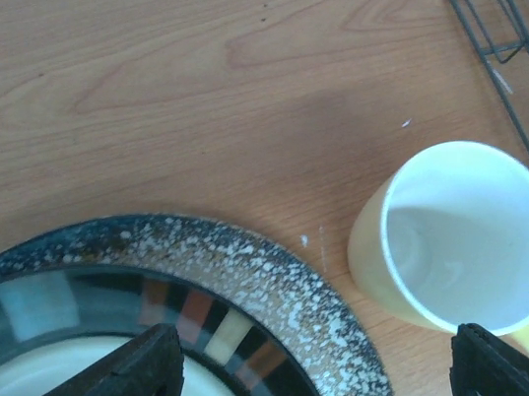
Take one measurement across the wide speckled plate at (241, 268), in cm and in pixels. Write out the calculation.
Physical span ≈ 19.7 cm
Edges: (67, 227), (387, 378)
Apparent span = sqrt((387 - 67)^2 + (378 - 227)^2) = 354 px
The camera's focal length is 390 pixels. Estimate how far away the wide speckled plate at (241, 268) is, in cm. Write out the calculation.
Distance from the camera = focal length * physical span / apparent span = 390 * 19.7 / 354 = 21.7 cm
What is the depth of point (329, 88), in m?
0.278
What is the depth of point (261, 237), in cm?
22.5
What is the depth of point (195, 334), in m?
0.170
